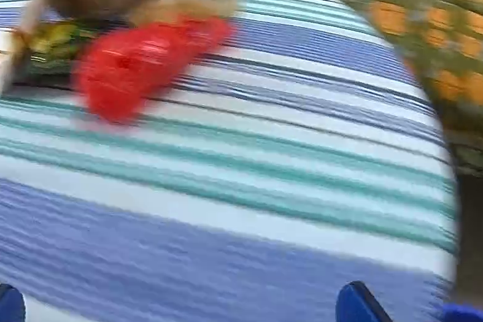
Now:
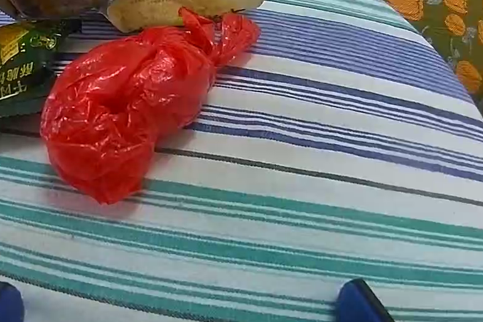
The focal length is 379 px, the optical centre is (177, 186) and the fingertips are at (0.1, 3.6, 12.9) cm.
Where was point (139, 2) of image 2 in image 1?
[150, 10]
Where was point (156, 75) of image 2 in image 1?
[151, 46]
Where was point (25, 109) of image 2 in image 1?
[67, 70]
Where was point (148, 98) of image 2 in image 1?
[143, 60]
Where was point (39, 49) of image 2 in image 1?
[79, 37]
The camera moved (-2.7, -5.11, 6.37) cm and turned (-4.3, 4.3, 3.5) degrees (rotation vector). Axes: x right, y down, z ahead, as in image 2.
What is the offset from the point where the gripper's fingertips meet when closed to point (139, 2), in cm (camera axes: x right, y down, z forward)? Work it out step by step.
Same point in image 1: (150, 10)
Lens distortion: noticeable, but triangulation still works here
Without the rotation = (150, 10) rotated by (4.3, -4.3, -3.5) degrees = (107, -25)
Parallax in x = 107 − 139 = -32 px
Pixels from centre = 107 − 177 = -70 px
Depth = (focal length × move right − pixels from centre × move ahead) ÷ parallax = (379 × (-2.7) − (-70) × 6.37) ÷ (-32) = (-1023.3 − (-445.9)) ÷ (-32) = -577.4 ÷ (-32) = 18.0 cm
Right of the camera ≈ -2.0 cm
Down from the camera ≈ -9.6 cm
From the fingertips = (right, down, depth) − fingertips = (-2.0, -9.6, 18.0) − (0.1, 3.6, 12.9) = (-2.1, -13.2, 5.1) cm
Would the fingertips close on that exact spot? no
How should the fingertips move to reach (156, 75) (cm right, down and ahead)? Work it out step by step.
Same point in image 1: (151, 46)
Lens distortion: too large to triangulate
Estimated depth ≈ 12.7 cm
Right of the camera = (x − centre x) × depth ÷ focal length = (156 − 177) × 12.7 ÷ 379 = -0.7 cm
Down from the camera = (y − centre y) × depth ÷ focal length = (75 − 186) × 12.7 ÷ 379 = -3.7 cm
From the fingertips = (right, down, depth) − fingertips = (-0.7, -3.7, 12.7) − (0.1, 3.6, 12.9) = (-0.8, -7.3, -0.2) cm
Would the fingertips close on that exact spot? no
